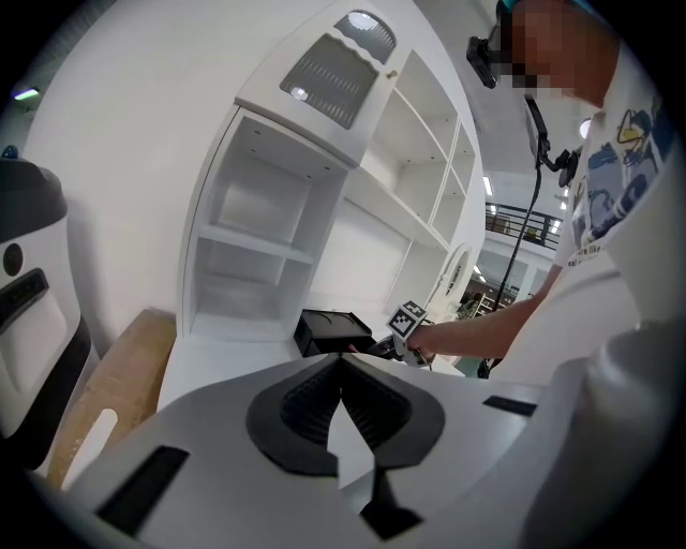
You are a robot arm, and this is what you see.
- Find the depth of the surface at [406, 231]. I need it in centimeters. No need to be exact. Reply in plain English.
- Looks like 75 cm.
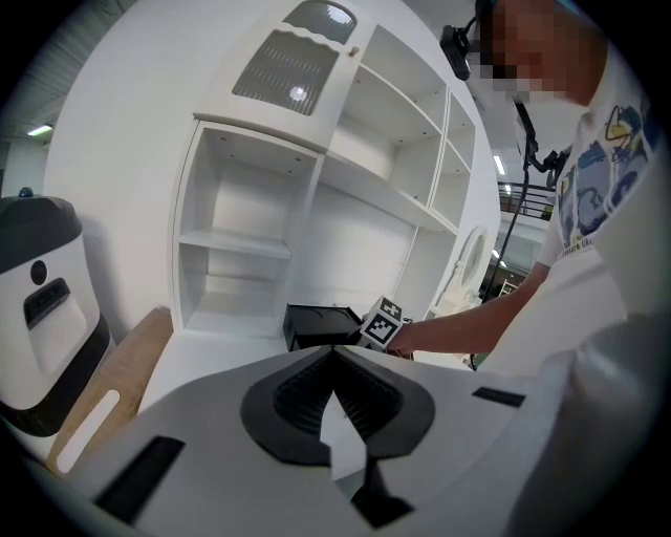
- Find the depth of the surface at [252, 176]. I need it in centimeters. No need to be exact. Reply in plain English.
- Looks like 45 cm.
